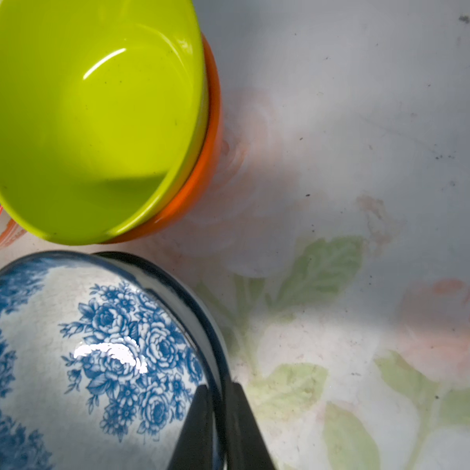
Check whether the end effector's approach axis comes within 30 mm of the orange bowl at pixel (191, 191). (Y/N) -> N
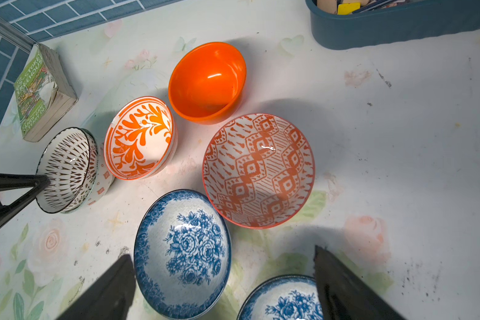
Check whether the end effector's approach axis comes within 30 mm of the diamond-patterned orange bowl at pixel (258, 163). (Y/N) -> N
